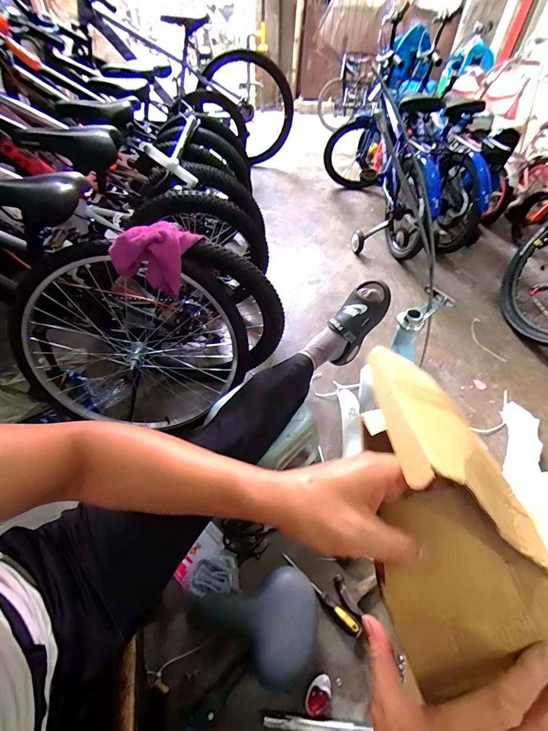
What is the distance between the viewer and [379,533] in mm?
223

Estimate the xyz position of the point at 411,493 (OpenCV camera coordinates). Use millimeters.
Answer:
(103, 96, 253)

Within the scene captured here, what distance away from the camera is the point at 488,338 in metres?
1.386

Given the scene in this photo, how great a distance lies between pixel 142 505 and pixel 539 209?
90.03 inches

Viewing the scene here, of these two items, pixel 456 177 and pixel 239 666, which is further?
pixel 456 177

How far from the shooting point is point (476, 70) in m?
1.823

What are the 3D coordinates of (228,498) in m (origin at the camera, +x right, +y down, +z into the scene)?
(-0.037, 0.107, 0.272)

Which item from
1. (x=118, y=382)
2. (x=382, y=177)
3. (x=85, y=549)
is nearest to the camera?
(x=85, y=549)

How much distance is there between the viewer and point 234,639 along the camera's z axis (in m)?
0.726

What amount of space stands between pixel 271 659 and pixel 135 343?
74.9cm

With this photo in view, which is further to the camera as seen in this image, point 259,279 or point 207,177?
point 207,177

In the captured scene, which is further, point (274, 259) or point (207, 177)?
point (274, 259)

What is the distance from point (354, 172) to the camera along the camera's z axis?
2345mm

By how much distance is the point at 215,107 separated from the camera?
7.431ft

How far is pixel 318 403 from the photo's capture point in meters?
1.179

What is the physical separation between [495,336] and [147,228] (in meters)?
1.379

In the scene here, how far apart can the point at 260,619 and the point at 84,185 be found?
994mm

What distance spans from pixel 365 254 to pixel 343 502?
176.6cm

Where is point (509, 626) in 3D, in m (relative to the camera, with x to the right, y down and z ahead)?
(0.166, 0.183, 0.237)

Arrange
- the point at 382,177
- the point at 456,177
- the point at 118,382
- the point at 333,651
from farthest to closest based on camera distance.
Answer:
the point at 382,177
the point at 456,177
the point at 118,382
the point at 333,651

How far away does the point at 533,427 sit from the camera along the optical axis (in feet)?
3.542

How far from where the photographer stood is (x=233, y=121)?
242.0cm

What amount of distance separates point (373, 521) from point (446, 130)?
6.927ft
